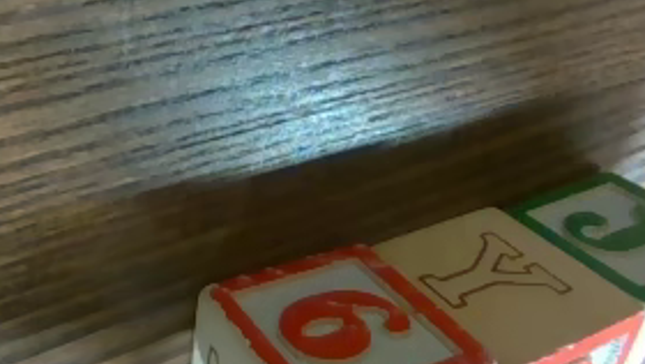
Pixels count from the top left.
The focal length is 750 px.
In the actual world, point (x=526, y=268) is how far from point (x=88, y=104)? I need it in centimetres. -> Around 7.3cm
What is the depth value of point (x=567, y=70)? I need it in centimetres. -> Around 12.9cm
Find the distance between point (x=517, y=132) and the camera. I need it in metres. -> Around 0.129m
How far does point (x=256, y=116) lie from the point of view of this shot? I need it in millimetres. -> Around 94mm
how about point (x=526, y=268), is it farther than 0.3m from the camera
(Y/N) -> N
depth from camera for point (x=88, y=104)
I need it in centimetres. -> Around 7.8cm
